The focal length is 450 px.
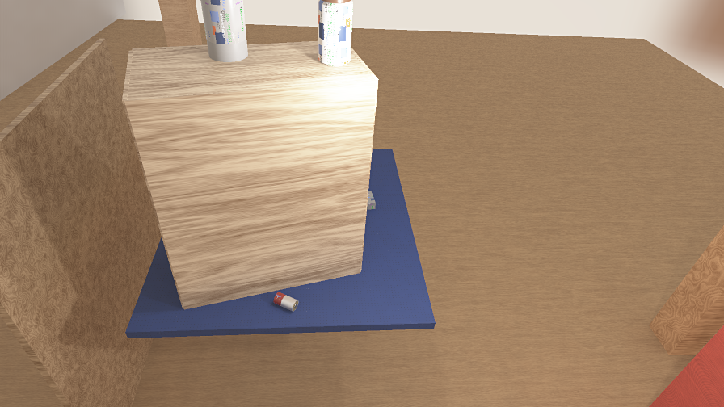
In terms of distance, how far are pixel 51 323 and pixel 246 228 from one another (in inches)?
25.27

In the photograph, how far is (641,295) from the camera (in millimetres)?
2437

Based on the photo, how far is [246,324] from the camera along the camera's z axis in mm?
1216

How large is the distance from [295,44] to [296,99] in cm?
24.7

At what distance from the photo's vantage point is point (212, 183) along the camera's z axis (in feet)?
3.358

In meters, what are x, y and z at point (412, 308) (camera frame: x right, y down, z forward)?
(0.143, 0.297, 1.292)

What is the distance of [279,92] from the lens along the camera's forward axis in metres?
0.941

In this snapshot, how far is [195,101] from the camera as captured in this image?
2.939 ft

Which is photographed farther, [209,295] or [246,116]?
[209,295]

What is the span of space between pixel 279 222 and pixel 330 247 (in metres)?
0.186

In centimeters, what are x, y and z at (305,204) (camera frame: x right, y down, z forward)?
(-14.4, 0.3, 114.8)

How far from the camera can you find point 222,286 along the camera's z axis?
1.231 metres

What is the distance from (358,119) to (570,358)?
1.704 m

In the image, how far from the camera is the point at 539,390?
77.48 inches

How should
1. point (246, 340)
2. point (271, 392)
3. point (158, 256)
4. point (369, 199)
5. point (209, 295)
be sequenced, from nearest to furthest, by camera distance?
point (209, 295)
point (158, 256)
point (369, 199)
point (271, 392)
point (246, 340)

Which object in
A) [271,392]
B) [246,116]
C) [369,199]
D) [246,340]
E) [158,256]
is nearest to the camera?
[246,116]

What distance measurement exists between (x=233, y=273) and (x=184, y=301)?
15.3 centimetres

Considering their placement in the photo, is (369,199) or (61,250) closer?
(61,250)

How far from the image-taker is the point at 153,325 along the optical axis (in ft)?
3.916

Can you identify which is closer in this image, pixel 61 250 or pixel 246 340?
pixel 61 250

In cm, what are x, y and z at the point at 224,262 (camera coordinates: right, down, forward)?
(-35.8, 15.4, 118.1)

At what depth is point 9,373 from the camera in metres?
1.879

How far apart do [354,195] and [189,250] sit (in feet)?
1.416
